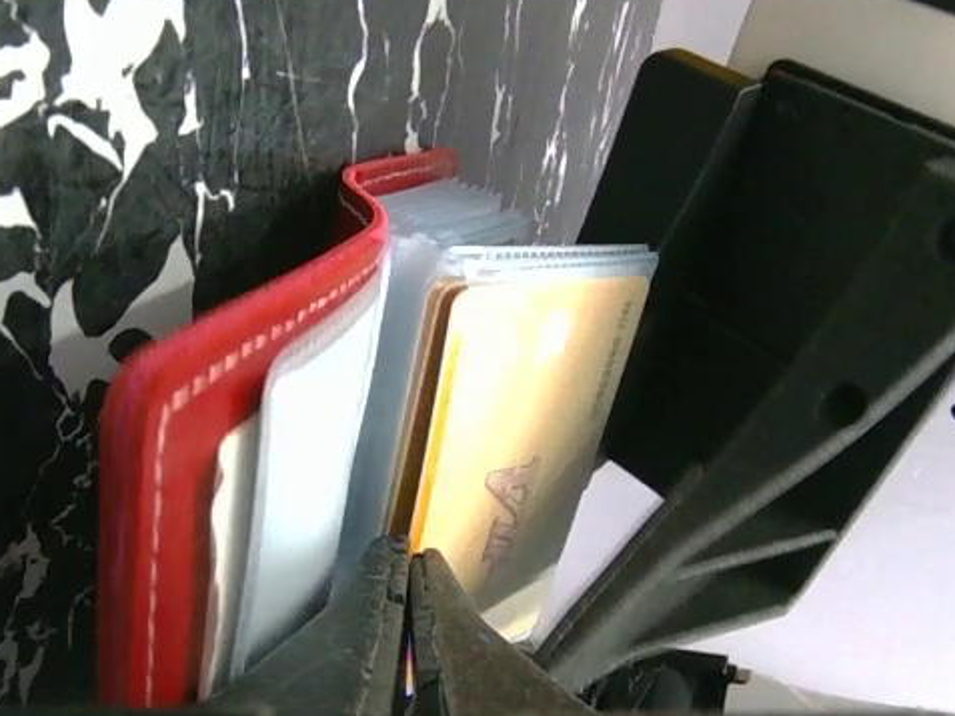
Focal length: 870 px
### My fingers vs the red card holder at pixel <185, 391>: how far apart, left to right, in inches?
Left: 0.8 in

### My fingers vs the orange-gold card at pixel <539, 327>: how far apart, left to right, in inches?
Right: 0.9 in

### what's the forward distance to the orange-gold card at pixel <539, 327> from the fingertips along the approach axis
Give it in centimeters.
Approximately 2.9 cm

